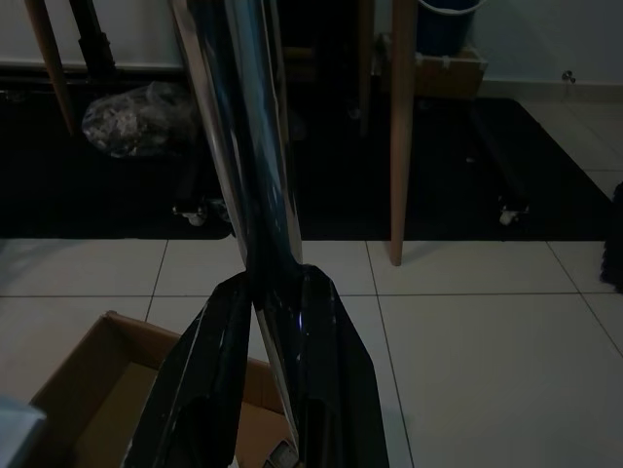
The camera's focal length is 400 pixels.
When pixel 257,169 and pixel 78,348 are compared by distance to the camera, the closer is pixel 257,169.
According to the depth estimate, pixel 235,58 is 2.8 in from the camera.
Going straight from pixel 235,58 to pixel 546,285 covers 43.0 in.
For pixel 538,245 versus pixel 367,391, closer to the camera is pixel 367,391.
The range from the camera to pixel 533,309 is 36.1 in.
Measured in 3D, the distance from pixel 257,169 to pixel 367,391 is 1.9 in.
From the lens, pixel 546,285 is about 38.2 in away.
